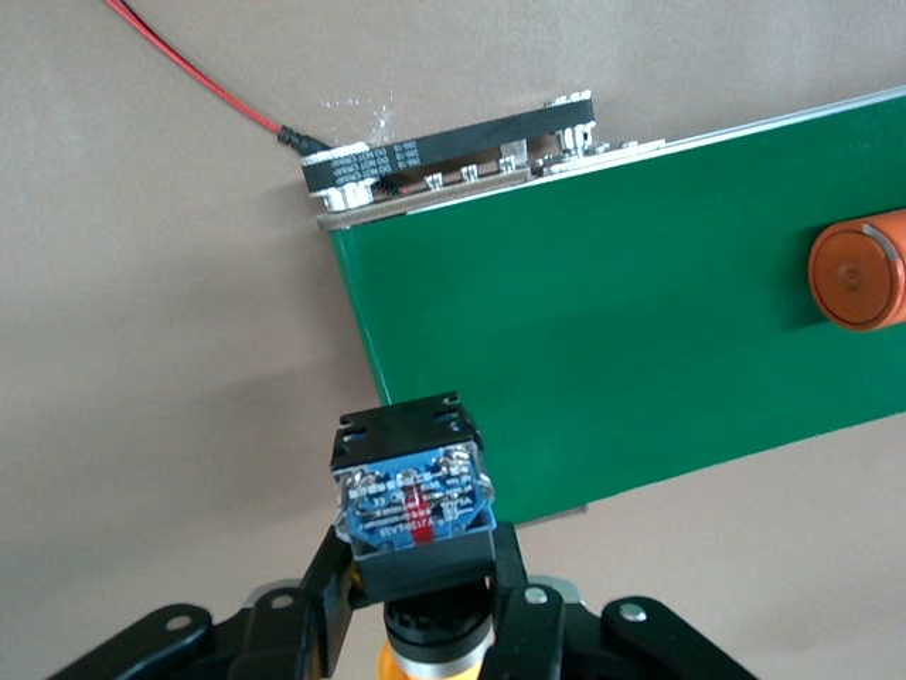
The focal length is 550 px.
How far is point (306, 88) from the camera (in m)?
0.246
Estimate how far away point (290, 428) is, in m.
0.299
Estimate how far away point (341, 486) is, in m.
0.128
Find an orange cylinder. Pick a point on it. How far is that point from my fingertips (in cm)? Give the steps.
Where the fingertips would meet: at (423, 553), depth ≈ 16.4 cm
Orange cylinder: at (857, 276), depth ≈ 21.5 cm
Forward = object depth - fingertip depth = 21.5 - 16.4 = 5.1 cm
Right of the fingertips ≈ 16.9 cm
Down from the fingertips ≈ -9.0 cm
Distance = √(forward² + right² + down²) = √(5.1² + 16.9² + (-9.0)²) = 19.8 cm
